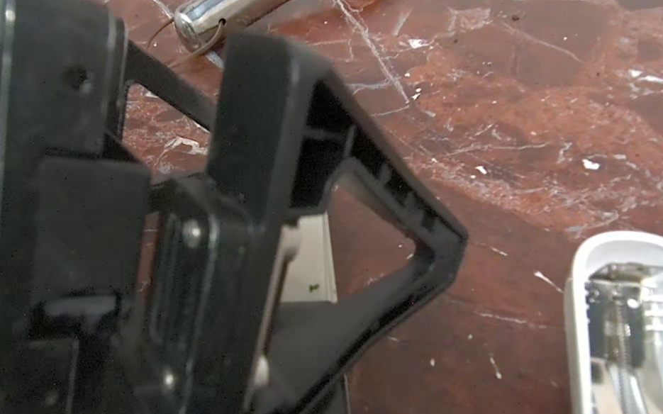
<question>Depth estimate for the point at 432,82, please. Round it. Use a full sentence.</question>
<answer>The point at 432,82 is at a depth of 26 cm.</answer>
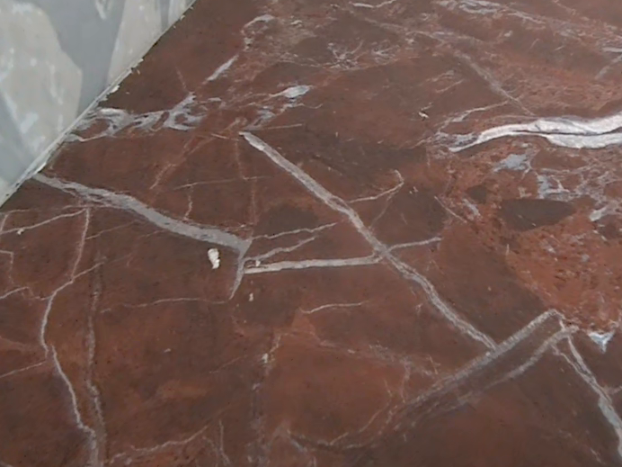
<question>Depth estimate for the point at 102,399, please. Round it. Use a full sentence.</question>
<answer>The point at 102,399 is at a depth of 21 cm.</answer>
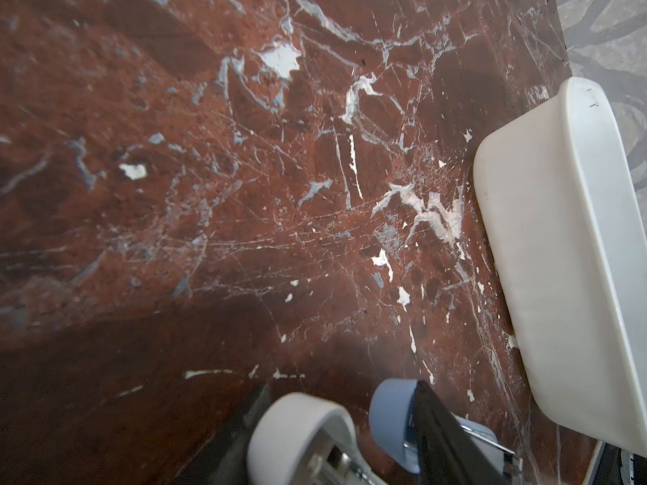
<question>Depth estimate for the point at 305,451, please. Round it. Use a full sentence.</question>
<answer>The point at 305,451 is at a depth of 7 cm.</answer>
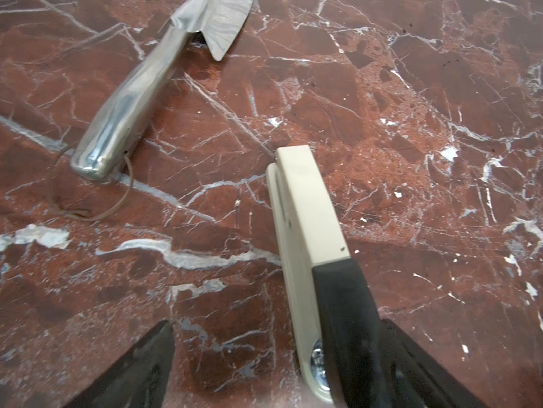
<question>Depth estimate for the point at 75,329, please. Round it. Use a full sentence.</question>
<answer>The point at 75,329 is at a depth of 14 cm.</answer>
